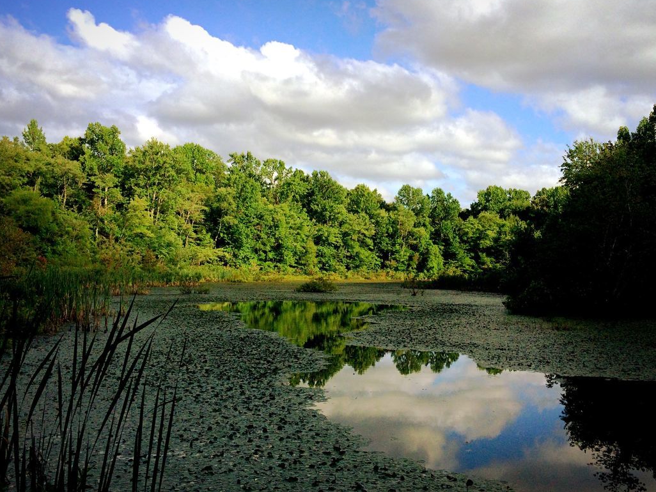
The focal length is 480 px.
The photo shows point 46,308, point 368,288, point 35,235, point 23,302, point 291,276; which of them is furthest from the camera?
point 291,276

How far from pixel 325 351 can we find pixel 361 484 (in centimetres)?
532

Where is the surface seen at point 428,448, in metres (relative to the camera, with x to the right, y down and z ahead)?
(0.93, 1.87, 4.44)

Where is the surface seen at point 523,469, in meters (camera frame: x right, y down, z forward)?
(1.64, 1.88, 4.01)

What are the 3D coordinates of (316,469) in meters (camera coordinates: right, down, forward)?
(-0.09, 1.77, 3.85)

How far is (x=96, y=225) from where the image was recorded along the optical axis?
30.9m

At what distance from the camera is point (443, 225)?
1888 inches

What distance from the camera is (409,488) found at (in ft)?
11.7

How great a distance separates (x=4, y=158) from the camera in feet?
86.2

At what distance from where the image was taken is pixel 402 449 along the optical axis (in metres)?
4.40

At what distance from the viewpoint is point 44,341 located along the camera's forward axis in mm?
8943

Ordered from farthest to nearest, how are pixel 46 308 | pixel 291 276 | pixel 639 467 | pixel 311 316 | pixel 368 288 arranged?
1. pixel 291 276
2. pixel 368 288
3. pixel 311 316
4. pixel 639 467
5. pixel 46 308

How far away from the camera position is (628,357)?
25.9 feet

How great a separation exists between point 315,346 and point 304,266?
3228 centimetres

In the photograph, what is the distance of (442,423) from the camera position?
5.17 meters

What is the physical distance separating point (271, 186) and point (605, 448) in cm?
4477

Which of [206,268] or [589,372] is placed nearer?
[589,372]

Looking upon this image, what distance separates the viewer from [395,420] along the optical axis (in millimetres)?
5226

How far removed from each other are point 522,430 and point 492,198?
51.3 metres

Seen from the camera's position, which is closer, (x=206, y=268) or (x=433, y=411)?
(x=433, y=411)

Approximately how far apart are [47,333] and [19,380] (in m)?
3.69

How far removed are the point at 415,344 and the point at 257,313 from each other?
668 centimetres

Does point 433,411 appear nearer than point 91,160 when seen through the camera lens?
Yes
